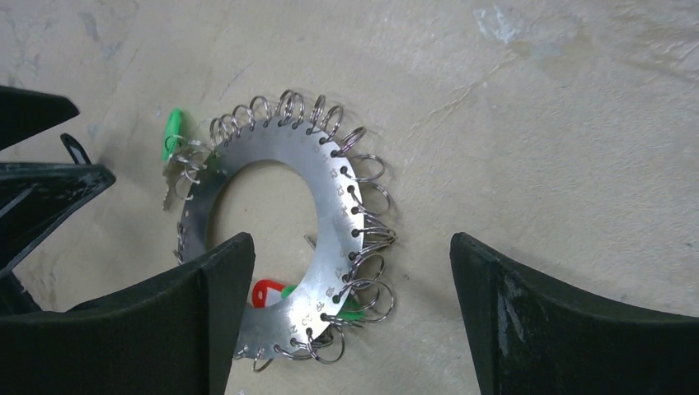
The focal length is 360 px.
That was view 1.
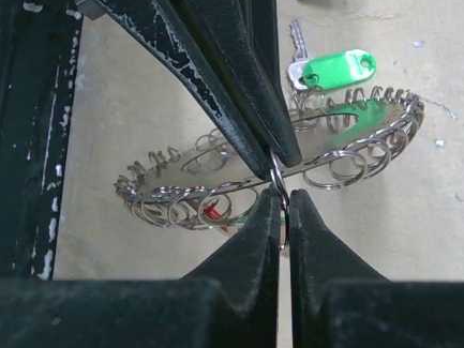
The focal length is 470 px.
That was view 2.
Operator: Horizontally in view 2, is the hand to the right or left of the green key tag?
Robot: left
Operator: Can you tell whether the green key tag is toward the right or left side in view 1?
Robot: left
